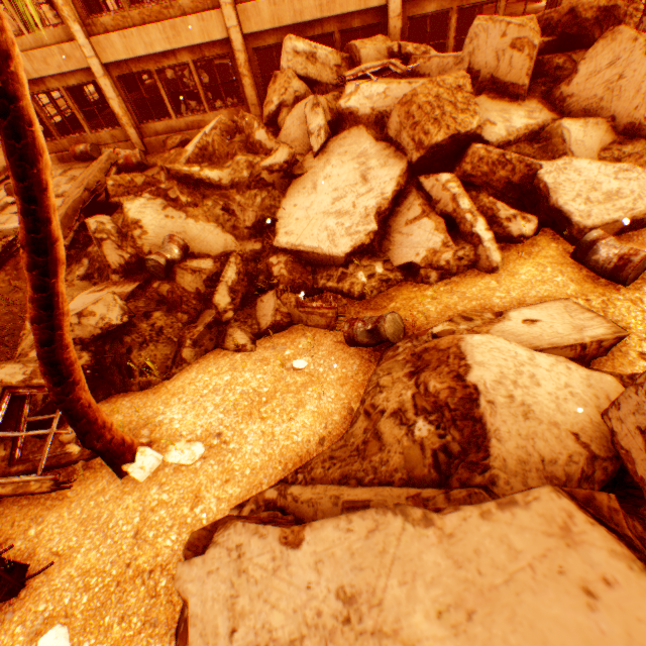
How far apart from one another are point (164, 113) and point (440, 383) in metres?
17.9

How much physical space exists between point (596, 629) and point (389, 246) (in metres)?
5.99

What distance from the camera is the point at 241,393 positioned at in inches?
209

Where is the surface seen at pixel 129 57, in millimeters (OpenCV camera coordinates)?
(-6489, -8929, 10844)

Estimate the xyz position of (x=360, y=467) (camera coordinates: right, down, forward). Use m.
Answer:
(0.42, 1.62, 3.62)

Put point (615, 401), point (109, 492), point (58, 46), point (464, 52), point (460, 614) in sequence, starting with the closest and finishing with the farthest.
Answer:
point (460, 614)
point (615, 401)
point (109, 492)
point (464, 52)
point (58, 46)

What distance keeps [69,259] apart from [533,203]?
1113cm

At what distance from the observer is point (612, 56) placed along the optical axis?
6520 mm

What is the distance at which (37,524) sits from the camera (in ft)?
13.9

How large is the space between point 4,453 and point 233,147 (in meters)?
8.00

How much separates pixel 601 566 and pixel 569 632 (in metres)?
0.32

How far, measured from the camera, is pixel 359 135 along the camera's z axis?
26.3ft

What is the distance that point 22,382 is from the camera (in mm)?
4914

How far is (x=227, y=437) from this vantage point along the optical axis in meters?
4.73

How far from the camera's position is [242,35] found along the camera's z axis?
10.4 m

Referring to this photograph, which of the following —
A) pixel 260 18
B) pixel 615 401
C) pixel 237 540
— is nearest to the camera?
pixel 237 540

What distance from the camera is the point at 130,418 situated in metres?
5.45

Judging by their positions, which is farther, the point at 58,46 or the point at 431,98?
the point at 58,46

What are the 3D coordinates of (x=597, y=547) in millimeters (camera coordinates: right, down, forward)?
(1316, 1078, 1551)

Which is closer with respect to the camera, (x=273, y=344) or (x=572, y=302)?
(x=572, y=302)

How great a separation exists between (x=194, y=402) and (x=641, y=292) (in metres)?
7.02

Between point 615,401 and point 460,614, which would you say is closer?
point 460,614

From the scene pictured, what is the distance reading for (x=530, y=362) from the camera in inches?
138
